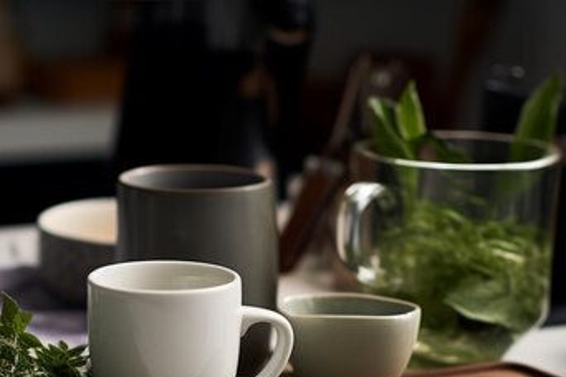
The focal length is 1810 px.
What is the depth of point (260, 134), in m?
1.412
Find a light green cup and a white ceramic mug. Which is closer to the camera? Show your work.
Light green cup: pixel (350, 343), depth ≈ 104.3 cm
White ceramic mug: pixel (172, 349), depth ≈ 94.4 cm
Compare the depths: 94.4 < 104.3
Answer: white ceramic mug
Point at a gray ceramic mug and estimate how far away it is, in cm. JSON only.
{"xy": [206, 230], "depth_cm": 104.1}
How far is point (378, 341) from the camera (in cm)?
104.1
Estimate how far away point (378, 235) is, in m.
1.147
